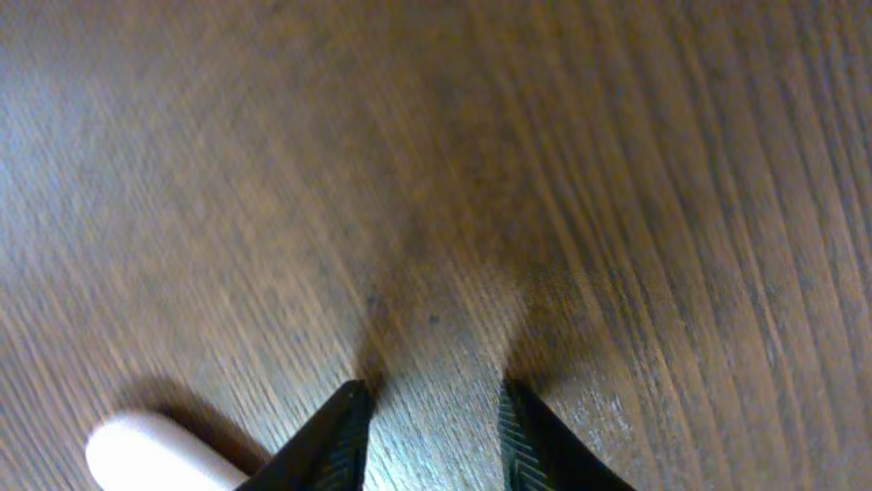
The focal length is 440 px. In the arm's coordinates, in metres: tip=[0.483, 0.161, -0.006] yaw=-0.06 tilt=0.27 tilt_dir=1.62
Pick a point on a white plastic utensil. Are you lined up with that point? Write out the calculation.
White plastic utensil: pixel (146, 454)
Going straight down, the gripper lands at: (433, 395)
Offset right in the picture ≈ -0.065 m
Offset up in the picture ≈ -0.015 m
Picture right, in the arm's axes = (cos(yaw), sin(yaw)) = (cos(-0.06), sin(-0.06)) = (0.998, -0.060)
Picture up, in the arm's axes = (-sin(yaw), cos(yaw)) = (0.060, 0.998)
Move = offset right × picture right + offset up × picture up = -0.065 × (0.998, -0.060) + (-0.015) × (0.060, 0.998) = (-0.066, -0.011) m
Goal = tip + move = (0.483, 0.161) + (-0.066, -0.011) = (0.417, 0.150) m
Distance to move = √((-0.066)² + (-0.011)²) = 0.067 m
Lined up (within 0.02 m)? 0.067 ≥ 0.02, so no
